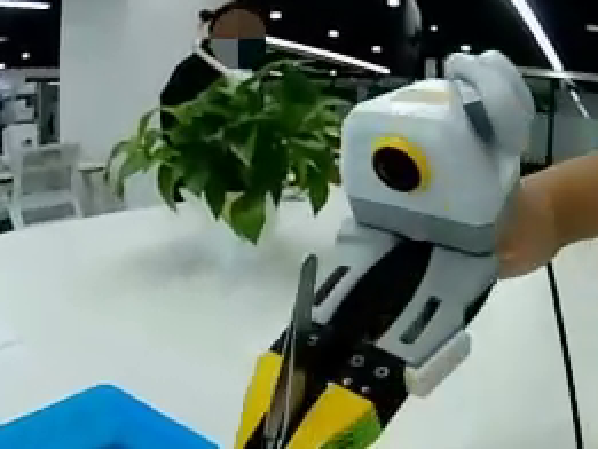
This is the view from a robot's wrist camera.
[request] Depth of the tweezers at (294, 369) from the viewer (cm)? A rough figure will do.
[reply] 19 centimetres or so.
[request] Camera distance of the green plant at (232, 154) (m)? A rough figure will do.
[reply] Around 0.71 metres.
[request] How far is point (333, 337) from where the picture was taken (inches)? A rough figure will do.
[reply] Around 8 inches.
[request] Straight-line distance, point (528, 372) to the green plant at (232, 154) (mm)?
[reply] Somewhere around 499 millimetres.
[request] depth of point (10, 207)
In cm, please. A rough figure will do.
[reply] Point (10, 207) sits about 253 centimetres away.
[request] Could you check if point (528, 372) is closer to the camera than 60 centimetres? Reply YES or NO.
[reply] YES
